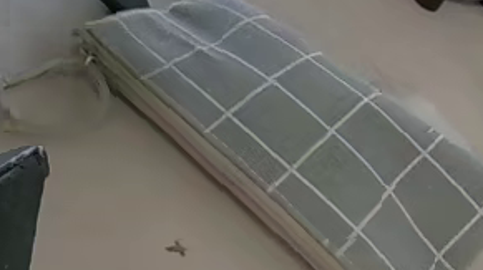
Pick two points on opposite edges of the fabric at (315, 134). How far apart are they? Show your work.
Actual size ≈ 21.3 cm
Edges: (170, 9), (469, 267)
Size in the image = √((469 - 170)² + (267 - 9)²) = 395 px
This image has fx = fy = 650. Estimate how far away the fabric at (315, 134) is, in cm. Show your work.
Depth = focal length × actual size / size in the image = 650 × 21.3 / 395 = 35.1 cm
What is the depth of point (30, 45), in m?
0.32
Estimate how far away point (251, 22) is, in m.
0.38
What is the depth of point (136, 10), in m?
0.36
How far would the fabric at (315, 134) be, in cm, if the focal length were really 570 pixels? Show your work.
Depth = focal length × actual size / size in the image = 570 × 21.3 / 395 = 30.7 cm
